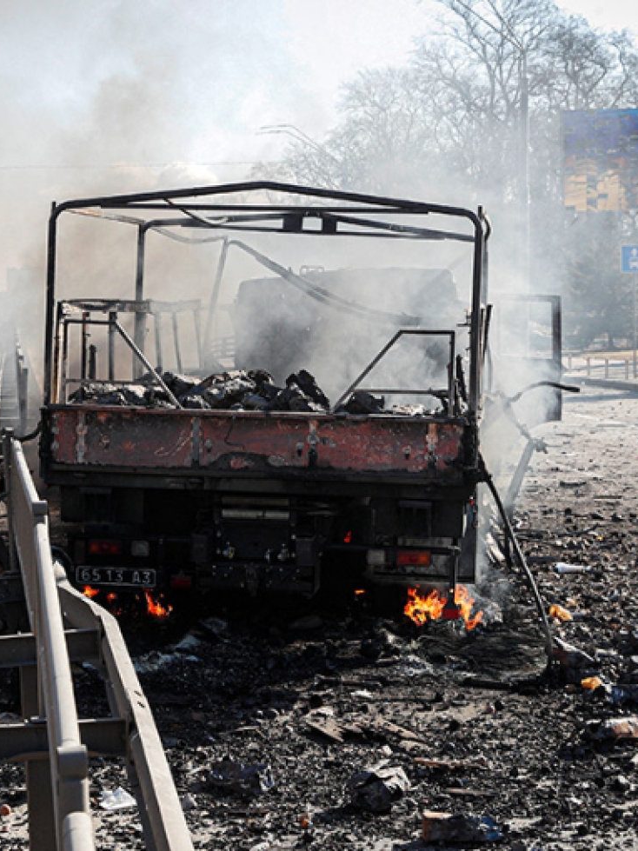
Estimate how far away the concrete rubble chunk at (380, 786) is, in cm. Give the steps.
Opposite edges: (349, 787), (411, 787)
Actual size ≈ 22.0 cm
Apparent size = 411 − 349 = 62 px
Focal length ≈ 1260 px
Depth = focal length × actual size ÷ apparent size = 1260 × 22.0 ÷ 62 = 447.1 cm
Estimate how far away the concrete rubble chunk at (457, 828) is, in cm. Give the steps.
Opposite edges: (421, 828), (501, 828)
Actual size ≈ 26.5 cm
Apparent size = 501 − 421 = 80 px
Depth = focal length × actual size ÷ apparent size = 1260 × 26.5 ÷ 80 = 417.4 cm
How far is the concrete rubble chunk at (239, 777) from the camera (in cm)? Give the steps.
Opposite edges: (207, 773), (274, 782)
Actual size ≈ 25.0 cm
Apparent size = √((274 − 207)² + (782 − 773)²) = 68 px
Depth = focal length × actual size ÷ apparent size = 1260 × 25.0 ÷ 68 = 463.2 cm
